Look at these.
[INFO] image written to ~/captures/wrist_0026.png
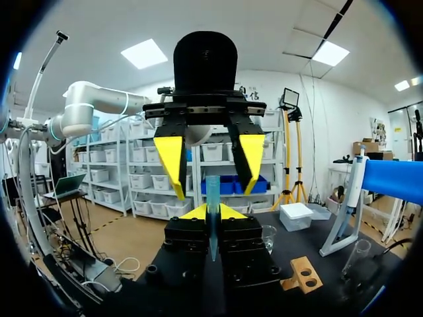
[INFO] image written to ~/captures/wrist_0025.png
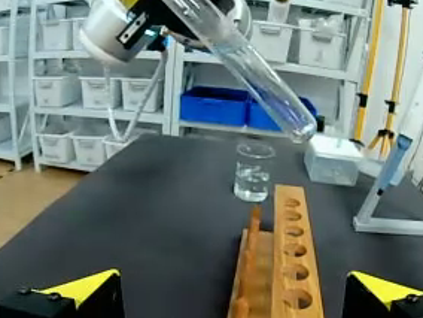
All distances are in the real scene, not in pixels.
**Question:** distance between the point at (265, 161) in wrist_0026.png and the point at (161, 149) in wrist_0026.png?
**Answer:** 1.74 m

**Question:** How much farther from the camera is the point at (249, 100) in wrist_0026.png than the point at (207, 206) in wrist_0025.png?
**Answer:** 1.75 m

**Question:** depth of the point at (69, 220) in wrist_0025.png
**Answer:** 0.42 m

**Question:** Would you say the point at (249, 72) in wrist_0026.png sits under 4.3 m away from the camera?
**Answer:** yes

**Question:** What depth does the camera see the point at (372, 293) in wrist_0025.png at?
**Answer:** 0.08 m

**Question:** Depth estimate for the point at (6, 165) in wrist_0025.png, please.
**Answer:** 2.42 m

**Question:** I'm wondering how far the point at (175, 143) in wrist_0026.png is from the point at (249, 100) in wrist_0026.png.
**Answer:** 2.42 m

